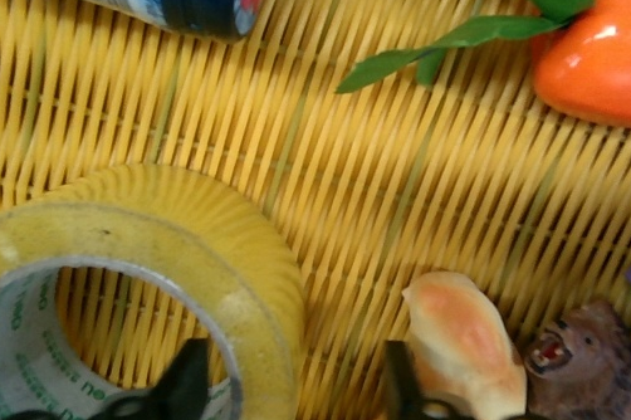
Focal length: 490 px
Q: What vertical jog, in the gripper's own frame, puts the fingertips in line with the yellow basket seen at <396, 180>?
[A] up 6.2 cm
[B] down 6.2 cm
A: A
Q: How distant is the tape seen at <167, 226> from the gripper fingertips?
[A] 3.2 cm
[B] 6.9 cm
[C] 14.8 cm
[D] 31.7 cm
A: B
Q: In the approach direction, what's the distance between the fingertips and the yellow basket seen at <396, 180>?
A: 0.9 cm
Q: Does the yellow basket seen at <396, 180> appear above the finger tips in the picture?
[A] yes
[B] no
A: A
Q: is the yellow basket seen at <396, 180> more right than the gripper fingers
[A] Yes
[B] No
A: A
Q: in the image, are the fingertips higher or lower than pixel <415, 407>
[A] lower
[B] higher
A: B
